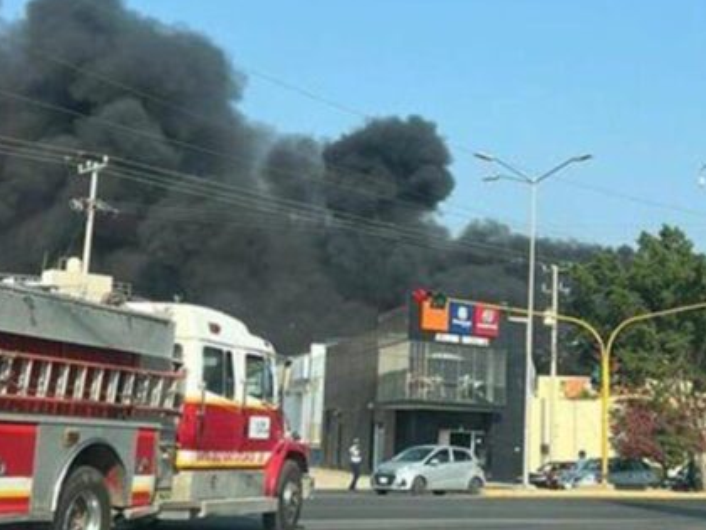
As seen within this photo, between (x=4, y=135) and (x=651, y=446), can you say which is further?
(x=4, y=135)

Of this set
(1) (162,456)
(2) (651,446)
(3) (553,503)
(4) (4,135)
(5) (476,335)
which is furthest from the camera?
(4) (4,135)

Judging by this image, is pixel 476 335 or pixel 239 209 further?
pixel 239 209

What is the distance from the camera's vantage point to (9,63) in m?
71.3

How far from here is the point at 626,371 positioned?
43.8 m

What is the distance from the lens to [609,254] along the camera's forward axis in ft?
159

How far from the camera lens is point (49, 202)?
6977cm

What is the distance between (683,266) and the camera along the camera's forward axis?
4404 cm

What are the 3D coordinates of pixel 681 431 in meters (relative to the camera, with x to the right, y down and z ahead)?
(11.87, 6.02, 43.37)

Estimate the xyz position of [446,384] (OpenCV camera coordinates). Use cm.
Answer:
(428, 548, 5569)

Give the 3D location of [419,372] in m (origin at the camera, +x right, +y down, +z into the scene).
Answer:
(3.01, 4.87, 54.98)

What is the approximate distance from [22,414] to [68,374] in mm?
670

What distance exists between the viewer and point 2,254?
68872 millimetres

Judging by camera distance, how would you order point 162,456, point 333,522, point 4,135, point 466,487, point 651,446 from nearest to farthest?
point 162,456
point 333,522
point 466,487
point 651,446
point 4,135

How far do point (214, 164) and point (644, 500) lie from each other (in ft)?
170

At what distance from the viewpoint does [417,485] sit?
1378 inches

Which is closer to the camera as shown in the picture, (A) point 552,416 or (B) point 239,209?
(A) point 552,416

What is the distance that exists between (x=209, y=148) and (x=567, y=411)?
30.1 meters

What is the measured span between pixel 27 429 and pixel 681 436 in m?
36.0

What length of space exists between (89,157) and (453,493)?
2881 centimetres

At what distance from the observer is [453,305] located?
53.6 metres

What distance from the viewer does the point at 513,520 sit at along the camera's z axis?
20.5 metres

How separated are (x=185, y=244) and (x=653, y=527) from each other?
54.3 m
